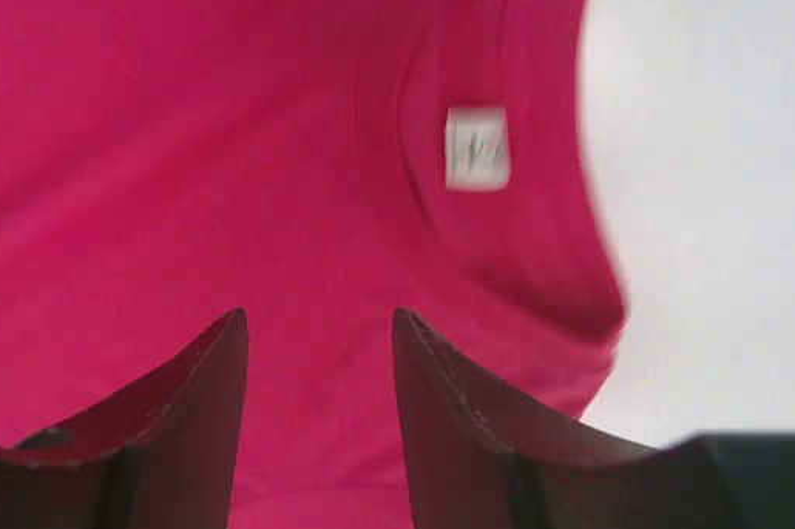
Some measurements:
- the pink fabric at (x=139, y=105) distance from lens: 26.2 centimeters.
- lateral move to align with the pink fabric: 8.1 centimeters left.
